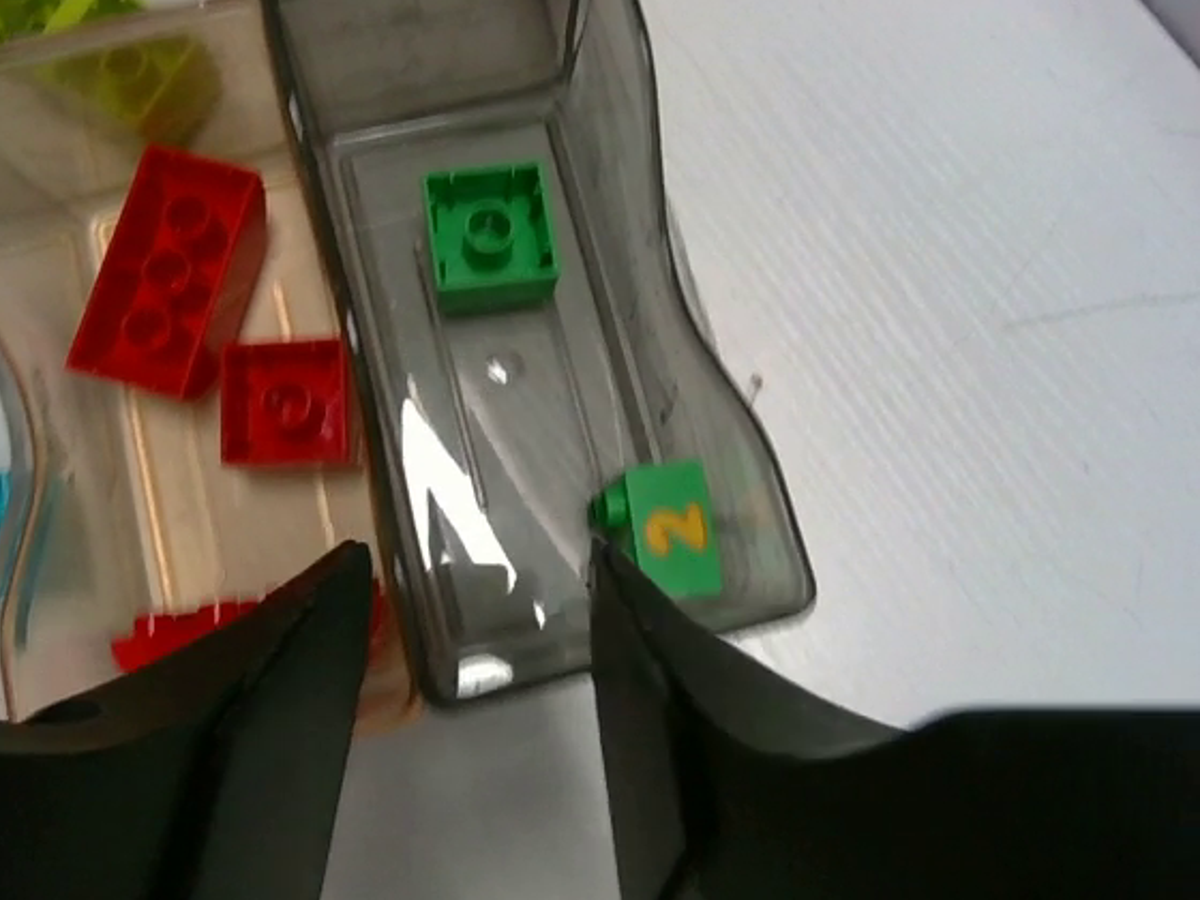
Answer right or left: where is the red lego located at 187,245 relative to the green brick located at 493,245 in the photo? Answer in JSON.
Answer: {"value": "left"}
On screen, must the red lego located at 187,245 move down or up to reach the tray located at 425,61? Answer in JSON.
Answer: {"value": "up"}
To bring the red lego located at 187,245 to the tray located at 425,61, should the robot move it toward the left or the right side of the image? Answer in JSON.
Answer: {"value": "right"}
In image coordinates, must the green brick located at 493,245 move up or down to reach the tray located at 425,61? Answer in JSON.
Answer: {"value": "up"}
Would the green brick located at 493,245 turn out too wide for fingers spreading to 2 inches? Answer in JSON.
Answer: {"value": false}
